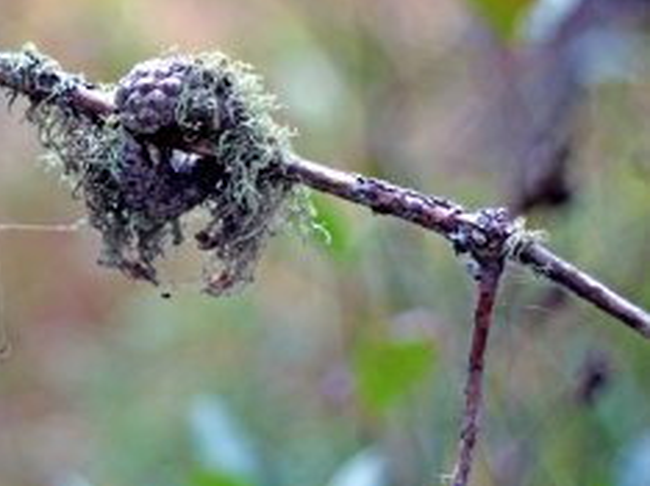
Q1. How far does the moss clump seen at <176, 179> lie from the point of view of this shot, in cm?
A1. Depth: 55.3 centimeters.

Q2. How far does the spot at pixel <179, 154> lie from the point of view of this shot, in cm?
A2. Depth: 55.6 centimeters.

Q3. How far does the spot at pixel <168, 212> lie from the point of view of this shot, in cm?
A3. Depth: 55.4 centimeters.

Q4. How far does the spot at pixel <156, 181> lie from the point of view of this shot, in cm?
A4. Depth: 54.9 centimeters.

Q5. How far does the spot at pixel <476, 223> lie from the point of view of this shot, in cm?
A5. Depth: 52.4 centimeters.

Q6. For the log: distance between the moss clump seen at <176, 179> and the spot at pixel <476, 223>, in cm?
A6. My estimate is 6.4 centimeters.

